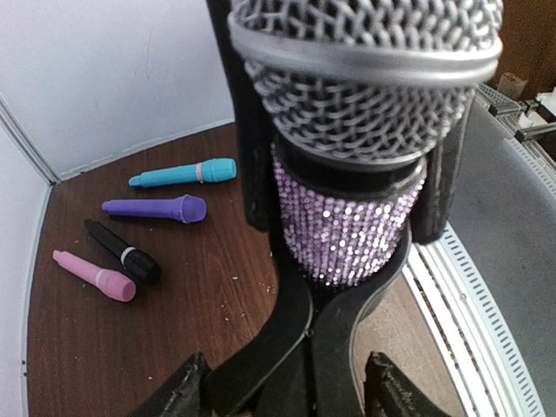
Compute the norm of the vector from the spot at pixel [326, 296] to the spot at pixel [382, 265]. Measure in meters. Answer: 0.021
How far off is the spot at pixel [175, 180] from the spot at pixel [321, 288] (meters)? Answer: 0.515
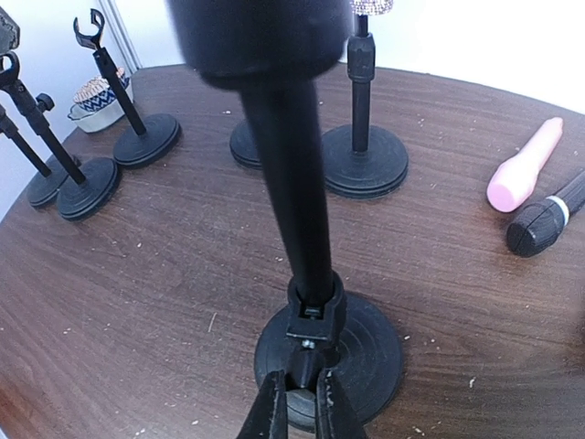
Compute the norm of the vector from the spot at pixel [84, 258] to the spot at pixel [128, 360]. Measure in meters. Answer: 0.150
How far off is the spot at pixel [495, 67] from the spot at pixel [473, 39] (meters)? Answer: 0.065
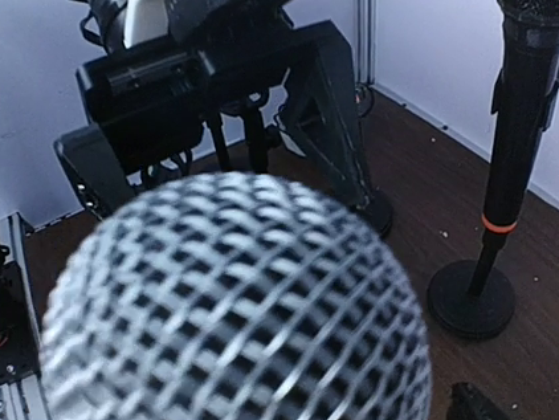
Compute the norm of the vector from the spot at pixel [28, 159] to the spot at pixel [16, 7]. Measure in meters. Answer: 0.245
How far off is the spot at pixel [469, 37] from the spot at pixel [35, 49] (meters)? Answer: 0.665
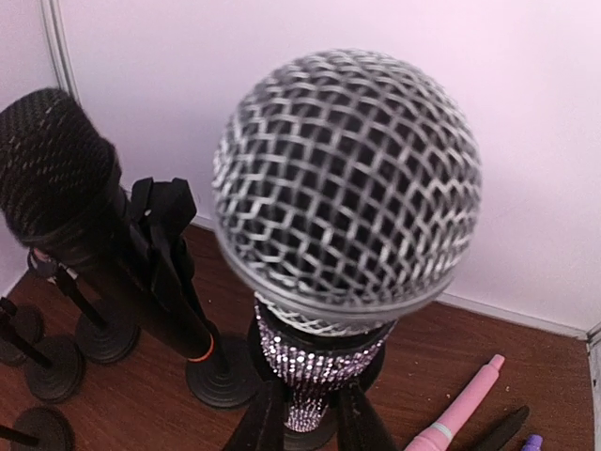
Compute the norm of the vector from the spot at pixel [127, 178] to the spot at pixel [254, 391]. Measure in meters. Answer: 0.524
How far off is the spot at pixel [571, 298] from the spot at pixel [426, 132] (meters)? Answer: 0.633
